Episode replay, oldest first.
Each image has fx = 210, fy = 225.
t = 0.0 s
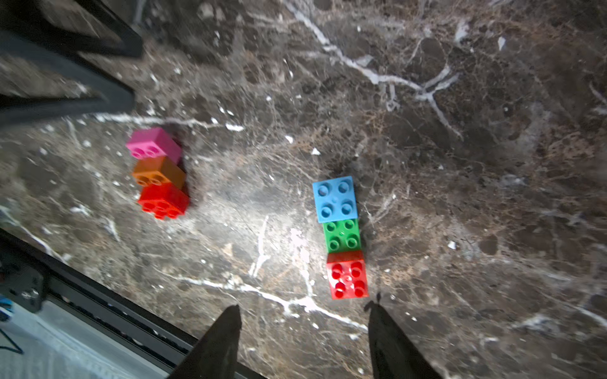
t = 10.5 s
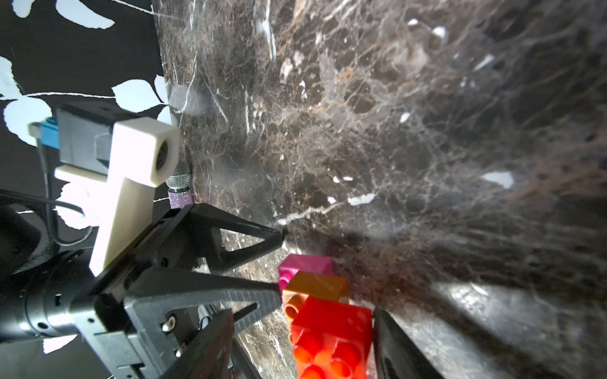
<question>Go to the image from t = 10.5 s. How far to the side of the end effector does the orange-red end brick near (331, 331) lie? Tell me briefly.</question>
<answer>1.2 cm to the right, approximately.</answer>
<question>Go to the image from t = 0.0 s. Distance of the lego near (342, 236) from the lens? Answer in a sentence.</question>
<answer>It's about 19.4 cm away.</answer>
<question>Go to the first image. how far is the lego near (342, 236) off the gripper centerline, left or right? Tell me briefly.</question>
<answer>Best guess: 3.7 cm to the right.</answer>
